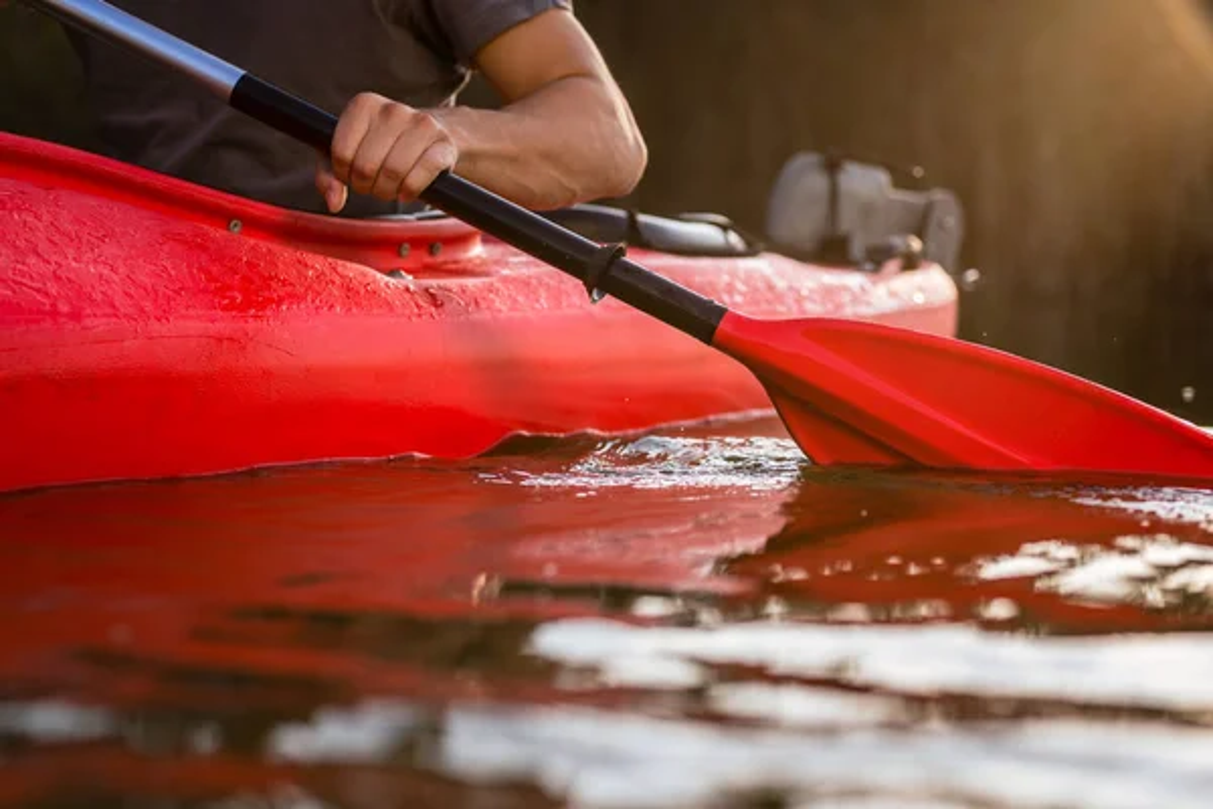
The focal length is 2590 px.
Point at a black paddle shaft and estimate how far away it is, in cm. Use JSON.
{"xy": [508, 223], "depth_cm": 176.1}
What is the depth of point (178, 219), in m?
1.74
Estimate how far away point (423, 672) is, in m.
1.24
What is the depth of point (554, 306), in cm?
199.4
